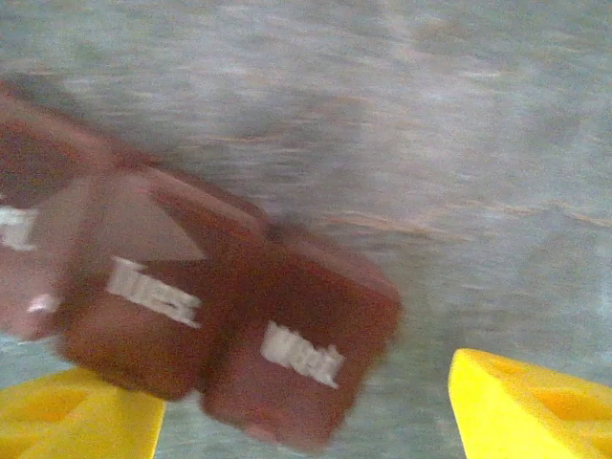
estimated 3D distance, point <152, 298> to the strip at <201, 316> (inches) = 0.4
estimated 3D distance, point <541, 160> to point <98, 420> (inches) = 4.1
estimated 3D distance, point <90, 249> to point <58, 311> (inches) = 0.5
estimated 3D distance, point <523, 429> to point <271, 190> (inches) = 2.6
